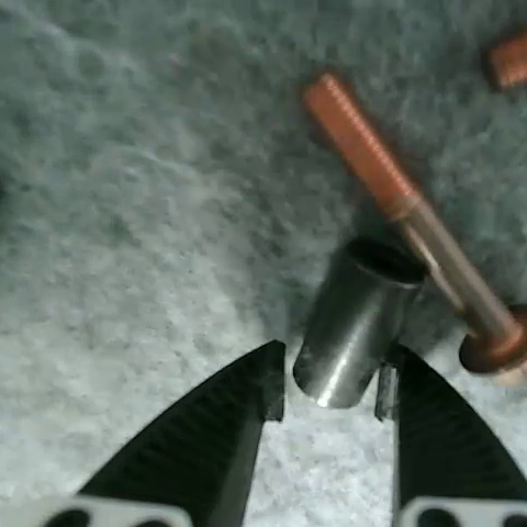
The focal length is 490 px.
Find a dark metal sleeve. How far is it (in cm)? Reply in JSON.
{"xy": [354, 317], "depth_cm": 10.5}
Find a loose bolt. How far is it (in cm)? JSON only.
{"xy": [436, 258], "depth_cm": 10.2}
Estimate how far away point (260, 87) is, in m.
0.099
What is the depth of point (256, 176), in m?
0.106
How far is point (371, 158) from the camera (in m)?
0.096
